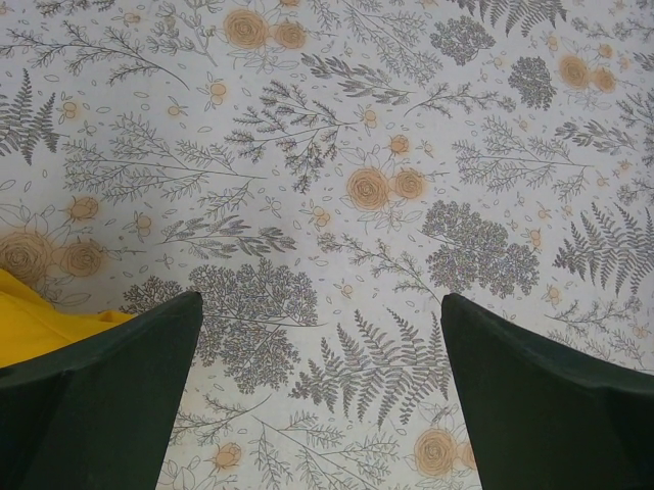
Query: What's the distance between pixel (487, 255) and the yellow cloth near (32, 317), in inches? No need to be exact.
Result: About 14 inches apart.
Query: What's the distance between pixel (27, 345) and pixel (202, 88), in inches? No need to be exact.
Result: About 9 inches apart.
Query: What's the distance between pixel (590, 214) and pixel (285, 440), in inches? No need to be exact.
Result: About 15 inches apart.
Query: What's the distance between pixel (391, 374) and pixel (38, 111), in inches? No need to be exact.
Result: About 14 inches apart.
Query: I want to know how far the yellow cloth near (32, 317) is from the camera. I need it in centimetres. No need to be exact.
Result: Maybe 22 centimetres.
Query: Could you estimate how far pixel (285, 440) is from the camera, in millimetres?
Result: About 313 millimetres.
